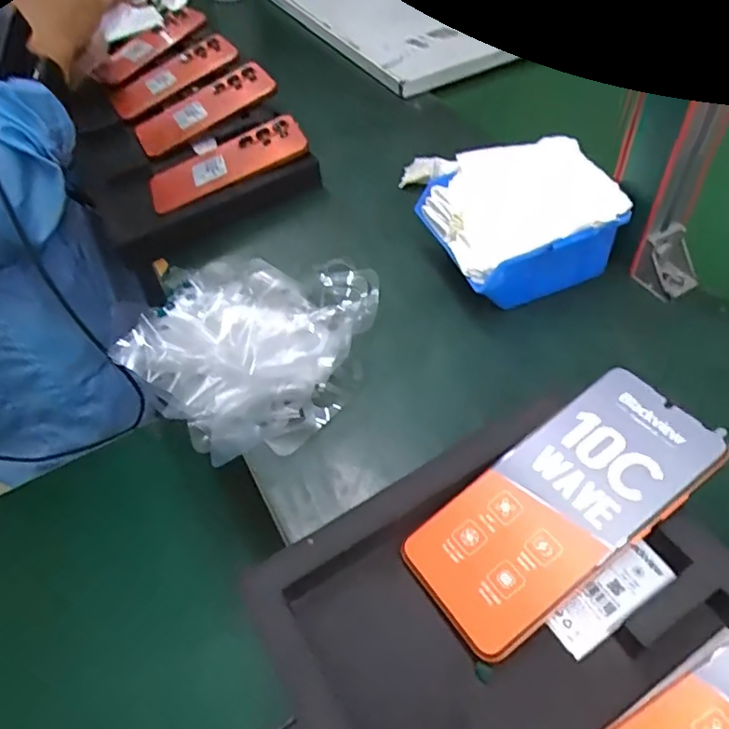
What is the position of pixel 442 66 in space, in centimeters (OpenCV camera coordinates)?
(9.0, -34.3, 68.4)

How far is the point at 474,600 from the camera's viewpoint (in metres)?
0.302

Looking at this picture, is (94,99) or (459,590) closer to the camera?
(459,590)

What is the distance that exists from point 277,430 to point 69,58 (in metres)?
0.435

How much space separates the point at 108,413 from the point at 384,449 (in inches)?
18.65

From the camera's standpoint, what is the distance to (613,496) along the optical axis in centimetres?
31.0

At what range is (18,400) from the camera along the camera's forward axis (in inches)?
28.05

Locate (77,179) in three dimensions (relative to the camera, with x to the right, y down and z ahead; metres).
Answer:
(-0.302, -0.195, 0.621)

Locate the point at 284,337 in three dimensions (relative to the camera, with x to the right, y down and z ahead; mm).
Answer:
(-64, -22, 473)

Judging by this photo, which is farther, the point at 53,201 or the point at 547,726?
the point at 53,201

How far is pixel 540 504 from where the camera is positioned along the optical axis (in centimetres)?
31.9

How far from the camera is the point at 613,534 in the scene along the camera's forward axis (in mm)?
299

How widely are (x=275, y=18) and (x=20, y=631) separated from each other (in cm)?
90.0

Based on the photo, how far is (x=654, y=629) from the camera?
11.12 inches

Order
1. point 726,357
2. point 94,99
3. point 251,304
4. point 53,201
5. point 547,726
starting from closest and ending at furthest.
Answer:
1. point 547,726
2. point 726,357
3. point 251,304
4. point 53,201
5. point 94,99

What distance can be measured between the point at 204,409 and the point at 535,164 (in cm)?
32.9

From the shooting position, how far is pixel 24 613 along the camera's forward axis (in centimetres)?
70.0

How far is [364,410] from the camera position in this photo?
451mm

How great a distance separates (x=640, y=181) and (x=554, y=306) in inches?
4.42

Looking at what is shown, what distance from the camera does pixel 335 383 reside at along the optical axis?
0.451 meters

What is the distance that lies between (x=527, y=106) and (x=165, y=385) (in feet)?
1.775

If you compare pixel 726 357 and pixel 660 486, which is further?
pixel 726 357

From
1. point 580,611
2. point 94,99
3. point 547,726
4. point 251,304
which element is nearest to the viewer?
point 547,726
